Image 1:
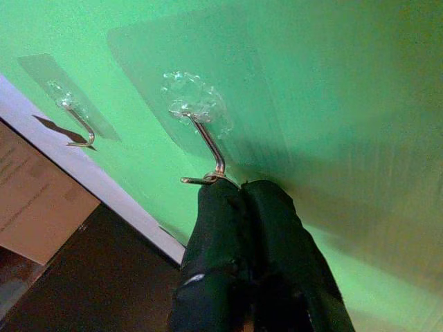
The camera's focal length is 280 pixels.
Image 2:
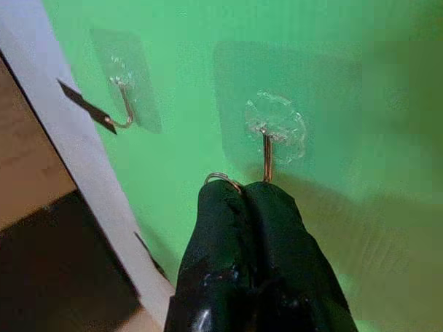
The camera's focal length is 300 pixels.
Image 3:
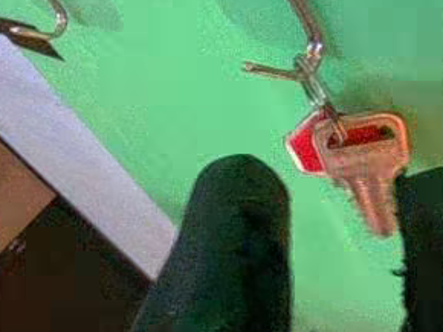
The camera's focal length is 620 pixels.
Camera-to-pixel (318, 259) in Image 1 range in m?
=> 0.07
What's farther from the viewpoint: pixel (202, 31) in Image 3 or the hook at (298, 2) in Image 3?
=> pixel (202, 31) in Image 3
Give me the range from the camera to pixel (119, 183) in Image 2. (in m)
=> 0.32
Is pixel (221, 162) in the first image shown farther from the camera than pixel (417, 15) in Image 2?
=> Yes
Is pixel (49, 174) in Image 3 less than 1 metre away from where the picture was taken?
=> Yes
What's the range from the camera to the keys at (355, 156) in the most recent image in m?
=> 0.12
